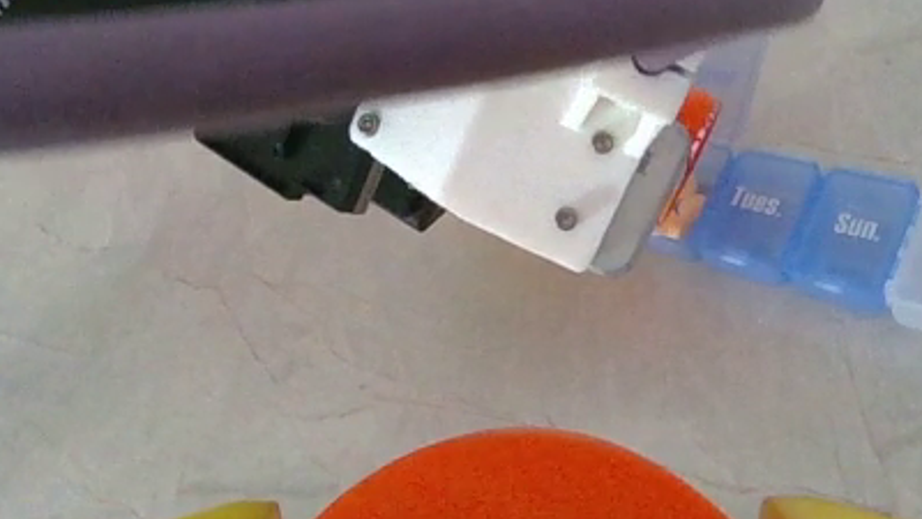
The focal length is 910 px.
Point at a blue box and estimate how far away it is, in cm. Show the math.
Location: (842, 259)
Edges: (806, 221), (898, 251)
Span in pixels = sqrt((898 - 806)**2 + (251 - 221)**2) = 97 px
Physical span ~ 2.6 cm
Depth = focal length * physical span / span in pixels = 910 * 2.6 / 97 = 24.4 cm
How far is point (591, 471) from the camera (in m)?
0.079
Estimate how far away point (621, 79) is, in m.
0.187
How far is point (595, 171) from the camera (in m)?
0.212
